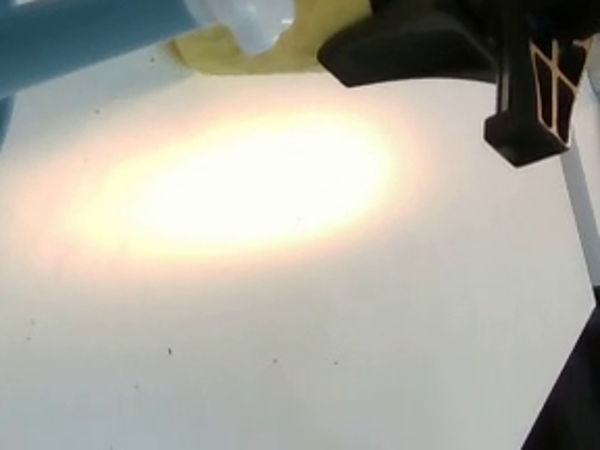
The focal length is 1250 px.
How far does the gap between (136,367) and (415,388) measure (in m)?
0.263

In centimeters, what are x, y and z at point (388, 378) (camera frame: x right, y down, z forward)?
(4.8, 8.2, 67.7)

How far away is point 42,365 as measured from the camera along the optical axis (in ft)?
1.401

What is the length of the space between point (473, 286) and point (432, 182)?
0.077 metres

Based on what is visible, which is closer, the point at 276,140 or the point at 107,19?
the point at 107,19

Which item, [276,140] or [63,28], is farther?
[276,140]

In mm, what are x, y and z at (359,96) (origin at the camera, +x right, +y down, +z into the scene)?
(33, -71, 712)

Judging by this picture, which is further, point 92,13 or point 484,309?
point 484,309

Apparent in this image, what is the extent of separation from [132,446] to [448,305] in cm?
34.7

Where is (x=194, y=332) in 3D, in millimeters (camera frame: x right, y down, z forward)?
(-43, 44, 518)

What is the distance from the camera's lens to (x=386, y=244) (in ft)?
2.328

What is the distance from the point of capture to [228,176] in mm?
568

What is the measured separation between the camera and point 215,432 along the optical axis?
0.517 metres

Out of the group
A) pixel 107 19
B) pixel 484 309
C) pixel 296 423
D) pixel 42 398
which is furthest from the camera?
pixel 484 309

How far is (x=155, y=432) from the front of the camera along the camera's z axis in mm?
480

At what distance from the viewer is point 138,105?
1.690 ft

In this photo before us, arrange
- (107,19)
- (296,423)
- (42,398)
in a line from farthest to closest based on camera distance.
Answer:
(296,423) → (42,398) → (107,19)

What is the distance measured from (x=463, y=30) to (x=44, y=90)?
151 mm

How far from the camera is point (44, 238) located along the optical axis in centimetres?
44.2

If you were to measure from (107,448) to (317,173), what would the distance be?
0.792 feet

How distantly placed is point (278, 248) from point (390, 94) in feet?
0.610

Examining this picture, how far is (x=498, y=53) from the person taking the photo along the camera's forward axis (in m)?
0.440

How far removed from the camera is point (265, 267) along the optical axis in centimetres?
58.3
